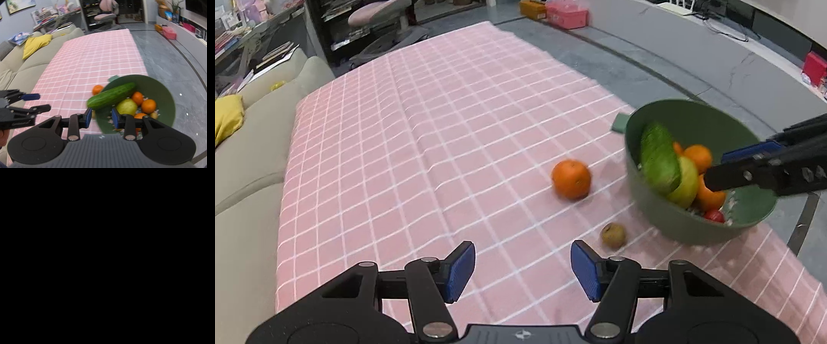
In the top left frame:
1. need width of the cucumber at pixel (111,96)
Give it in centimetres. Digits only.
3.8
2. Find the distance between the cucumber at pixel (111,96) and the camera. Give it in centimetres. Digits only.
21.7
3. What's the depth to the green bowl at pixel (167,93) (centimetres)? Digits only.
20.9
